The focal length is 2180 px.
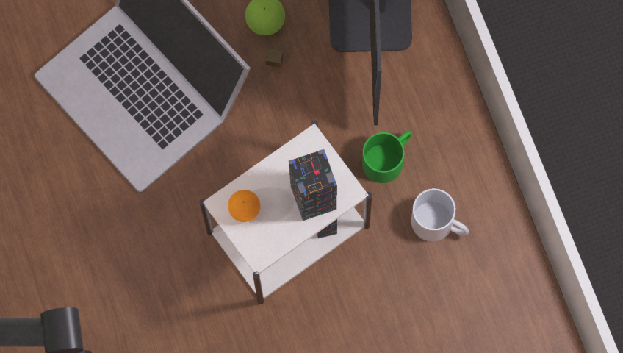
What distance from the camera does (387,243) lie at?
441.5 centimetres

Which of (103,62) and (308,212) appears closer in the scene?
(308,212)

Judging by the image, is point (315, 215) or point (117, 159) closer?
point (315, 215)

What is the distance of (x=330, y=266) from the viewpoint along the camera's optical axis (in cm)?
440.4

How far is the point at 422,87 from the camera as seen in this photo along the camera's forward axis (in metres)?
4.494

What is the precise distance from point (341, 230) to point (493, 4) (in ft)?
3.770

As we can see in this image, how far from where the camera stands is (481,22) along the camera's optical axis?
4.354 m

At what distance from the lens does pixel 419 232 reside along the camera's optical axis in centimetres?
437.9

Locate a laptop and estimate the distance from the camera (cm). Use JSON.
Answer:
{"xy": [146, 84], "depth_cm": 448.8}

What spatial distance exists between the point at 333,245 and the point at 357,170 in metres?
0.167

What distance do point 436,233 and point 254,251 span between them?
0.411m

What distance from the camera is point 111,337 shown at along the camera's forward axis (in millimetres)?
4374

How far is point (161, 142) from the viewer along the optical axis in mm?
4458

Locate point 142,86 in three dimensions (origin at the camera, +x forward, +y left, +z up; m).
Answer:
(4.488, 0.349, 0.185)

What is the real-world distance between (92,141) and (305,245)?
1.600 feet

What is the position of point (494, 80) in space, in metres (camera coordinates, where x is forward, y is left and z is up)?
(4.357, -0.366, 0.192)

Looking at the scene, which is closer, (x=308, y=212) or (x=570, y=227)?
(x=308, y=212)

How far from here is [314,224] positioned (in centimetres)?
415.7
